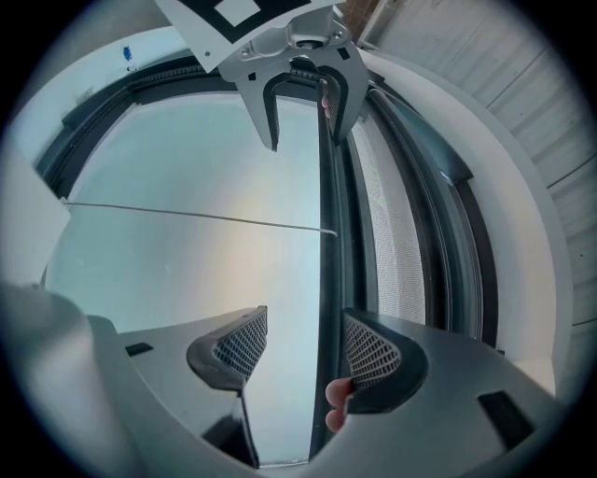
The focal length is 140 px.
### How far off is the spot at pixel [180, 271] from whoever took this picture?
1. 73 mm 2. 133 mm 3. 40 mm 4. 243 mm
2.

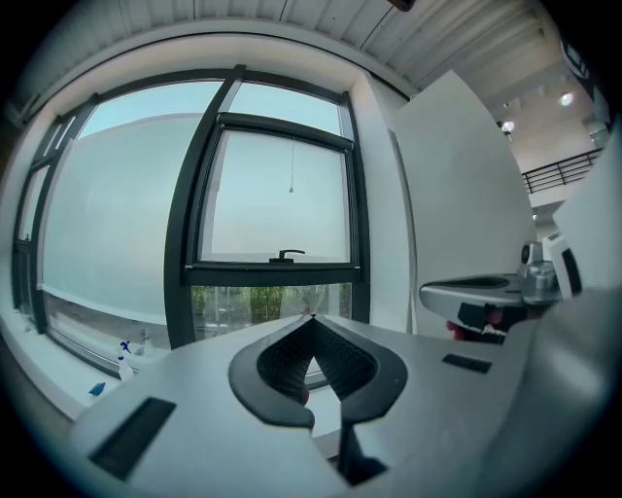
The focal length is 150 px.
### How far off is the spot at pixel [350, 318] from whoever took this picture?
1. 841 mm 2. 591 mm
1.

